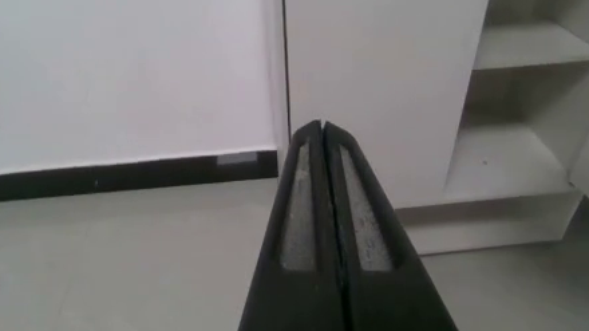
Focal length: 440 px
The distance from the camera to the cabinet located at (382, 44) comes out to 15 inches.
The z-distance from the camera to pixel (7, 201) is 26 inches.
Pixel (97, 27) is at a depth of 21 inches.
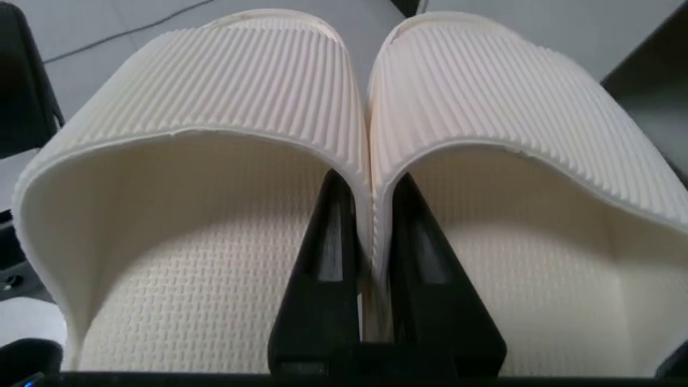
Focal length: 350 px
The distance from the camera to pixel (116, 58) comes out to 28 inches.
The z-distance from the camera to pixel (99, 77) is 27 inches.
